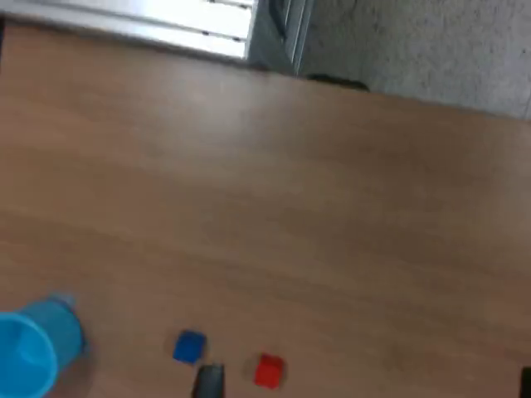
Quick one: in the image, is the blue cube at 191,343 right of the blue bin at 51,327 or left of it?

right

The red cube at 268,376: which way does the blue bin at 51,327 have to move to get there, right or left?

right

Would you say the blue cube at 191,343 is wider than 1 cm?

yes

